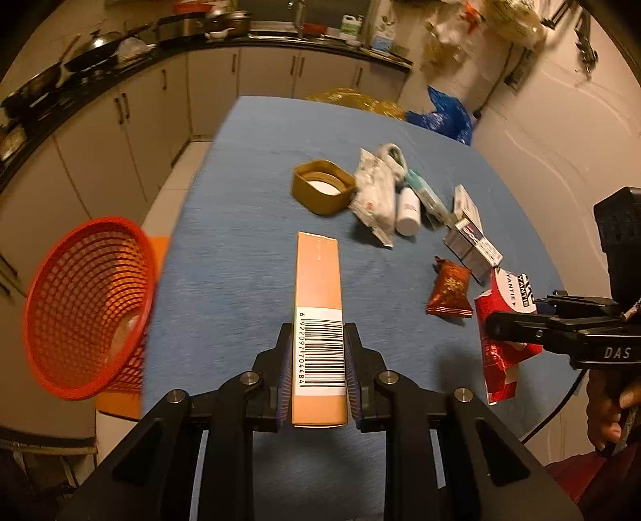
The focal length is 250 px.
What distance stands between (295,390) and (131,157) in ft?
4.08

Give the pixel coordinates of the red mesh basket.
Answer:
[86,309]

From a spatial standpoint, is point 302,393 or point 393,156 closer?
point 302,393

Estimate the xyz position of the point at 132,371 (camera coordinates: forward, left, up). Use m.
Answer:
(0.157, 0.167, -0.094)

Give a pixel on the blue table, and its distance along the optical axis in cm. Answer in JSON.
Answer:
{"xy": [240, 225], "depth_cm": 24.7}

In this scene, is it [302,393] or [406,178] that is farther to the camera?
[406,178]

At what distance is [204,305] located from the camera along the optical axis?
0.19 metres

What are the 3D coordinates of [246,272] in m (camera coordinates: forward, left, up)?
(0.219, 0.066, -0.005)

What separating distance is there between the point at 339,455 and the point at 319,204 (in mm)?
243

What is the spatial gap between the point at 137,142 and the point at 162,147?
291 mm

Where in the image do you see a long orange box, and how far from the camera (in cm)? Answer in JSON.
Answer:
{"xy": [319, 289], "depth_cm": 12.3}

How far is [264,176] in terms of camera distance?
0.980 feet

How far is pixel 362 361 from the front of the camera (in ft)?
0.29

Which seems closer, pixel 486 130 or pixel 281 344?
pixel 281 344

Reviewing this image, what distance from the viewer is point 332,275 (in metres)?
0.13

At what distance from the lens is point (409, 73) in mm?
1167

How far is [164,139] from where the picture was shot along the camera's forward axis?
1093mm

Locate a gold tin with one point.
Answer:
(323, 186)

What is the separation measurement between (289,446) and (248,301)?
0.12m

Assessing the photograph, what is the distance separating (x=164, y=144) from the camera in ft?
3.65

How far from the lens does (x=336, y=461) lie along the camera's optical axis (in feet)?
0.47
